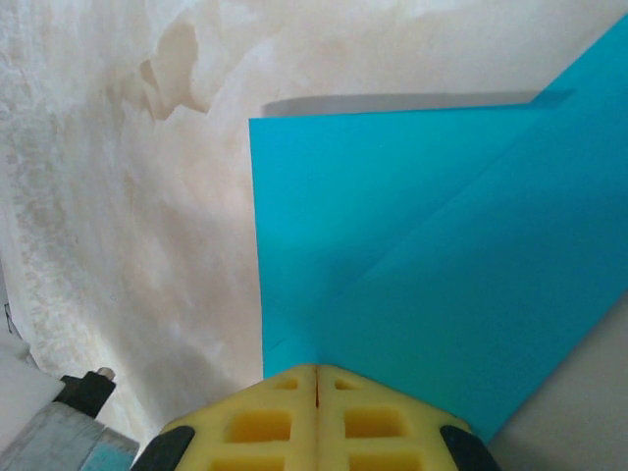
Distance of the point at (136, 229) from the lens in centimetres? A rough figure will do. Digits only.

16

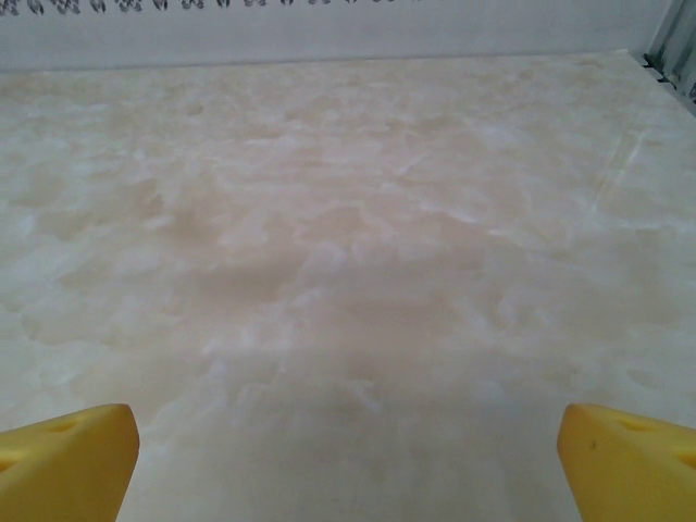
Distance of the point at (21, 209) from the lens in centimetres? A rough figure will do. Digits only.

26

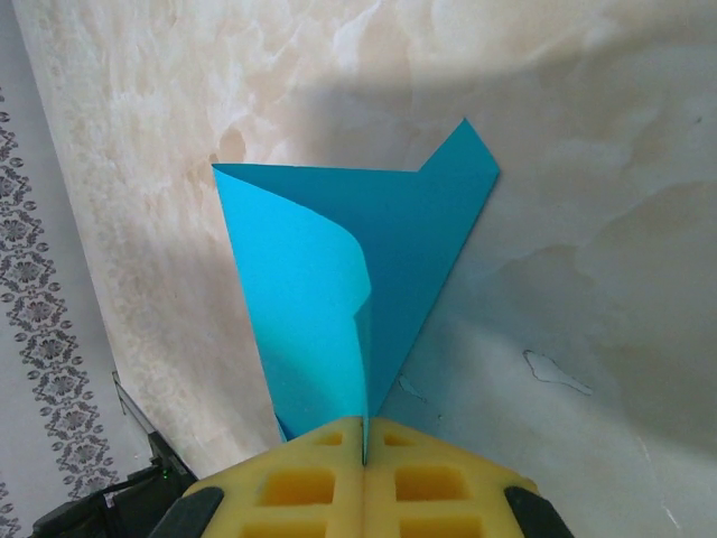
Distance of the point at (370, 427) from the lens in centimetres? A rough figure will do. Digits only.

8

